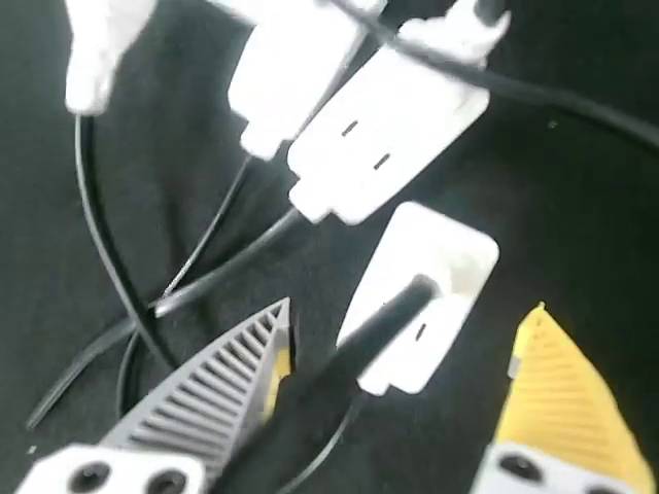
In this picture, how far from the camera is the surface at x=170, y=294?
5.3in
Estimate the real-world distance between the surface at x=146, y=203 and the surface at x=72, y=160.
1.0in
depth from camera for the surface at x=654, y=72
5.1in
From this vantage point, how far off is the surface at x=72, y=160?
5.6in
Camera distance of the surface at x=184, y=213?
5.7in
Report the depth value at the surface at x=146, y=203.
5.7in
